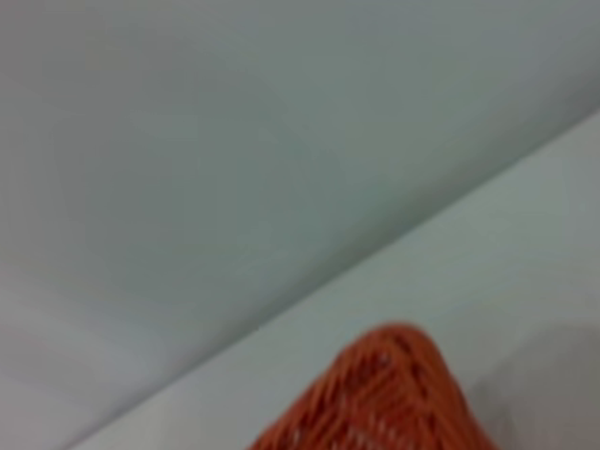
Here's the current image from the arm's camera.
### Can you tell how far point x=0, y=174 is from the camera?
About 505 mm.

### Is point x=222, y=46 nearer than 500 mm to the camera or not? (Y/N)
Y.

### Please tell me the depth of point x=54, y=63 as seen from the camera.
About 430 mm.

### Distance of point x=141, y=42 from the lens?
About 411 mm.

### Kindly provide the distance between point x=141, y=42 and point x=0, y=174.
About 149 mm.

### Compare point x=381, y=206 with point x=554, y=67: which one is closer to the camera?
Point x=554, y=67.

